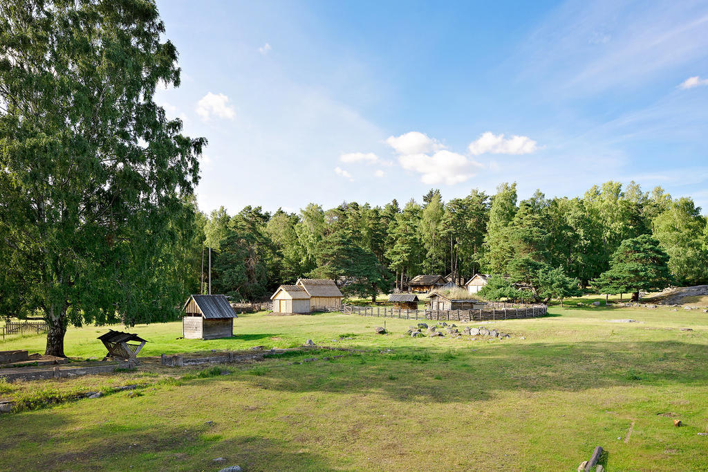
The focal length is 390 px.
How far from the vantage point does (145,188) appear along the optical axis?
2117 centimetres

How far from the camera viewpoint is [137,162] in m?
20.6

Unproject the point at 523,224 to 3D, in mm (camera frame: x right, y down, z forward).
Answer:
(27147, -1825, 62562)

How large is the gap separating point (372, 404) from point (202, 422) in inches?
205

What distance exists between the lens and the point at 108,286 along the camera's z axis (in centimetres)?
1831

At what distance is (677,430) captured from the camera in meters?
9.71

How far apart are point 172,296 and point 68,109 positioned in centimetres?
1044

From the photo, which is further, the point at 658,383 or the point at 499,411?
the point at 658,383

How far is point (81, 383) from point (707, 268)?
81.2 m

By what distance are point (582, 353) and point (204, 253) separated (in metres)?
64.5

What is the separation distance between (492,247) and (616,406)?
59057 mm

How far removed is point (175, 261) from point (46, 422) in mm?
15472

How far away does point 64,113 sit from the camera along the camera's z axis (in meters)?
18.5

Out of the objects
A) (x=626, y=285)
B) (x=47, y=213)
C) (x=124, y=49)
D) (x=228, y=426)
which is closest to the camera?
(x=228, y=426)

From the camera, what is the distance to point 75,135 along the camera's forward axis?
1783cm

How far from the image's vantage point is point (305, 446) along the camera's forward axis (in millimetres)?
9492

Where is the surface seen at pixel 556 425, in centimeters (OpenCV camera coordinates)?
(544, 510, 1052)

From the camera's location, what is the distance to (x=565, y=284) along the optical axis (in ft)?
171

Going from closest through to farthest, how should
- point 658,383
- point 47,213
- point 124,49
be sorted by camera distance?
point 658,383 < point 47,213 < point 124,49

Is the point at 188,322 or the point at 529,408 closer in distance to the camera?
the point at 529,408

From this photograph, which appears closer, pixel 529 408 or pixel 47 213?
pixel 529 408

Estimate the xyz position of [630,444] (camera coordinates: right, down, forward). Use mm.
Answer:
(6404, 4821, 9047)

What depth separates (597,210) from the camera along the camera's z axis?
7975 centimetres
